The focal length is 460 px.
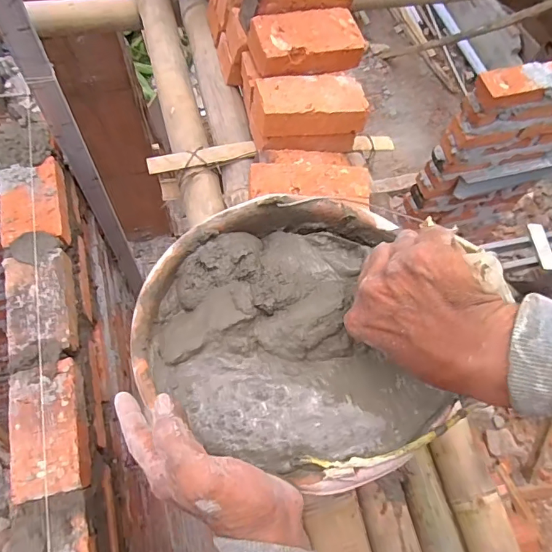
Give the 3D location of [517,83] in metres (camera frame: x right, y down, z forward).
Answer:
(0.593, -0.471, 1.124)

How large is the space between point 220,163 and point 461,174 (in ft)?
3.151

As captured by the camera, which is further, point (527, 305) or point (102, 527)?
point (102, 527)

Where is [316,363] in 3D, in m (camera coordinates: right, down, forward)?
(0.034, 0.073, 0.383)

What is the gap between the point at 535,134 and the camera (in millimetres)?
1342

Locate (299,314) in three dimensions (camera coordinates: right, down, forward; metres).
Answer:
(0.020, 0.032, 0.386)

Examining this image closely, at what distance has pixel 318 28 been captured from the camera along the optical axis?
0.685m

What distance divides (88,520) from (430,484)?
1.326 ft

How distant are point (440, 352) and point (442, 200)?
54.68 inches

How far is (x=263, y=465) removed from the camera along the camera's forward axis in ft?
1.142

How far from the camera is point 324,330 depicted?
15.02 inches

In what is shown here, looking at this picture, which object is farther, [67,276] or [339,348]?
[67,276]

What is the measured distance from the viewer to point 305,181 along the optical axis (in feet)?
1.988

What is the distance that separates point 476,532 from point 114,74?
7.259 ft

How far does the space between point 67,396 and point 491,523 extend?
52.5cm

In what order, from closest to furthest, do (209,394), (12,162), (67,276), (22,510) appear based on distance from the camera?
(209,394) < (22,510) < (67,276) < (12,162)

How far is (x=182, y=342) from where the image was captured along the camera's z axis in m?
0.380

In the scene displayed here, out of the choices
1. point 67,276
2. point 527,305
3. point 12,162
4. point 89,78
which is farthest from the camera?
point 89,78

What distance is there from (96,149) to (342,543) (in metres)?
2.107

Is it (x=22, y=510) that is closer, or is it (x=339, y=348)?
(x=339, y=348)

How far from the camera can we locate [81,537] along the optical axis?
48.1 cm

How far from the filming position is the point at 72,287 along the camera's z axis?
0.639 meters

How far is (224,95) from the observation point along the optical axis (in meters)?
0.766
